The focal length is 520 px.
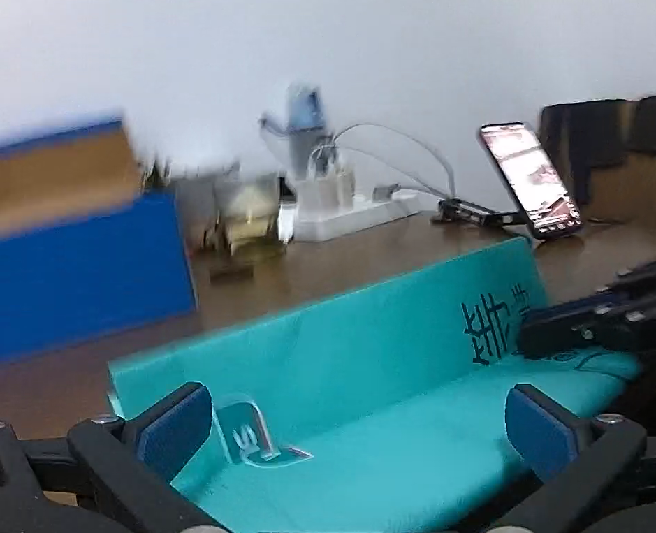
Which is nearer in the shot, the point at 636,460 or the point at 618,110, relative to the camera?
the point at 636,460

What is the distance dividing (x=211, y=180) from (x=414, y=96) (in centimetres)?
47.0

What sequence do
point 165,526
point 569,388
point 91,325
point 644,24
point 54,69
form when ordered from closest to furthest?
point 165,526
point 569,388
point 91,325
point 54,69
point 644,24

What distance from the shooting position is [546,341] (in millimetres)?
233

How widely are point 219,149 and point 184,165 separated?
65 mm

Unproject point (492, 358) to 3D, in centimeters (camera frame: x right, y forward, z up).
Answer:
(7.9, 24.2, -4.4)

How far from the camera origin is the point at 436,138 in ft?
3.370

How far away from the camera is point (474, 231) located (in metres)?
0.606

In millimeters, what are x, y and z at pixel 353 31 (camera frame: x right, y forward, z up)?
(42, 911, 439)

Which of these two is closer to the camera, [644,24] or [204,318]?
[204,318]

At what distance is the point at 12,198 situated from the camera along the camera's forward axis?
2.227ft

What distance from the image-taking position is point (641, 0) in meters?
0.906

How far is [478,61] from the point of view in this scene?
1047 mm

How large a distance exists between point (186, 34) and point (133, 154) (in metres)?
0.263

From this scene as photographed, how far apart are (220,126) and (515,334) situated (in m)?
0.702

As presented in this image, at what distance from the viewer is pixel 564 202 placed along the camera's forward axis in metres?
0.531

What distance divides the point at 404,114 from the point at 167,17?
0.484 meters

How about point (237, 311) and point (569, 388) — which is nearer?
point (569, 388)

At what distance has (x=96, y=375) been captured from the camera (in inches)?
12.69

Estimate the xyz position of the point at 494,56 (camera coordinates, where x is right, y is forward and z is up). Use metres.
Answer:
(0.366, 1.067, 0.472)

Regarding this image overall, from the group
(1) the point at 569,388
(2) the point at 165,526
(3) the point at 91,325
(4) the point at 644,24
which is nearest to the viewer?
(2) the point at 165,526

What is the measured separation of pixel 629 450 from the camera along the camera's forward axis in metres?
0.076

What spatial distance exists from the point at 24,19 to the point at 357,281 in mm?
669
